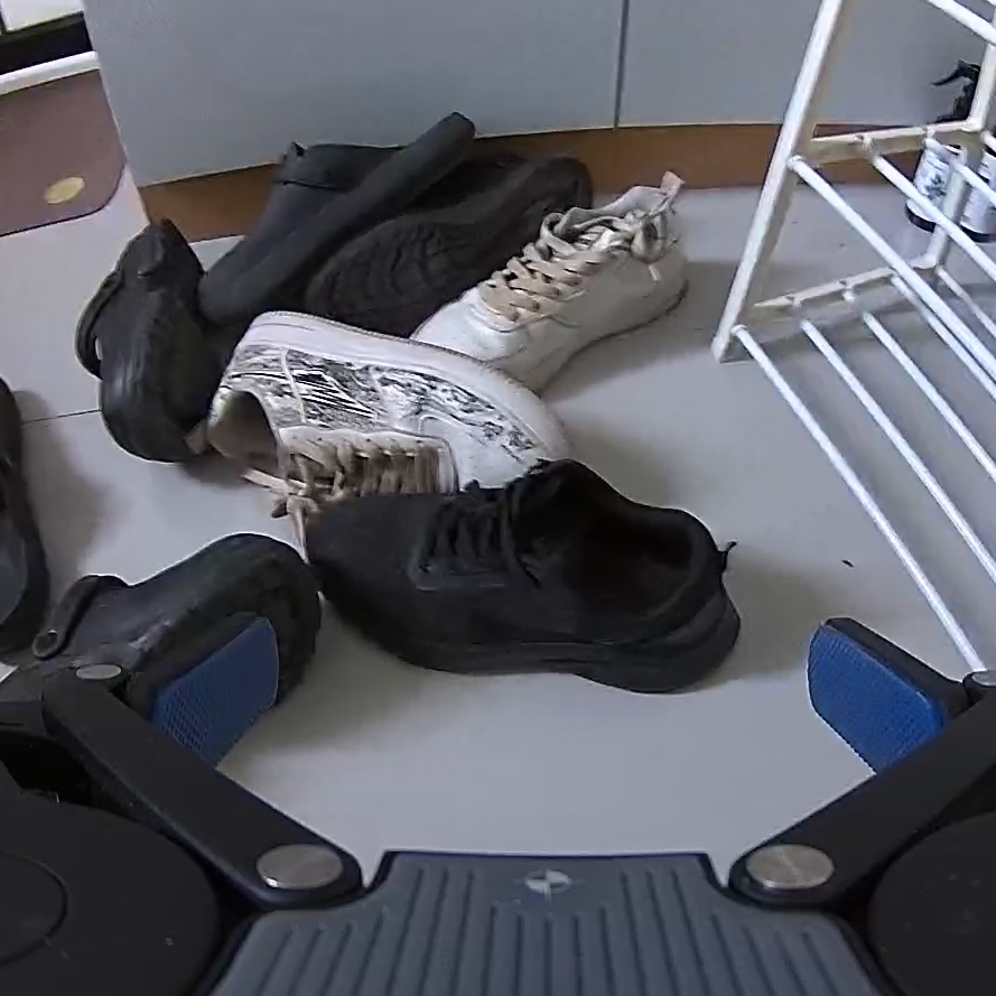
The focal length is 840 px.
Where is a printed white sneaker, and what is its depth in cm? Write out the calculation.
Pixel: (599, 272)
Endpoints: (535, 239), (596, 340)
Span in pixels = √((596 - 535)² + (340 - 239)²) = 118 px
Physical span ≈ 9.4 cm
Distance from the camera = focal length · physical span / span in pixels = 840 · 9.4 / 118 = 66.9 cm
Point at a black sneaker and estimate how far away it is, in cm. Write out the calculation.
Pixel: (549, 570)
Endpoints: (513, 671), (534, 470)
Span in pixels = √((534 - 513)² + (671 - 470)²) = 202 px
Physical span ≈ 12.8 cm
Distance from the camera = focal length · physical span / span in pixels = 840 · 12.8 / 202 = 53.2 cm
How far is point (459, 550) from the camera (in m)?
0.516
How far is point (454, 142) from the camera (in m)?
0.683
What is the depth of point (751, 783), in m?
0.491
